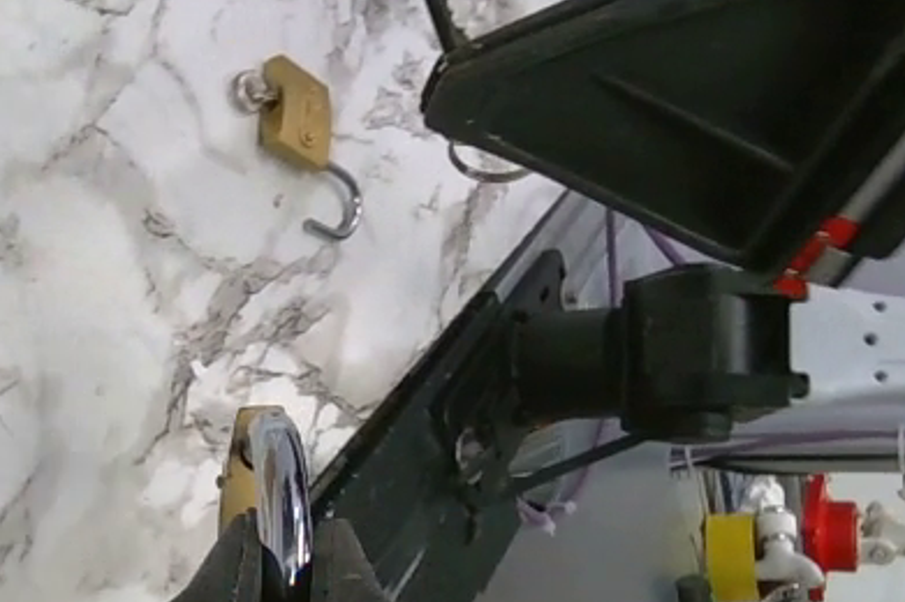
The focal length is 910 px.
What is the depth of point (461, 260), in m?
0.49
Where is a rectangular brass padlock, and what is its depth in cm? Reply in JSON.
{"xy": [295, 126], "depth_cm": 35.2}
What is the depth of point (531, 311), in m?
0.54
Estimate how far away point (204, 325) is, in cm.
32.4
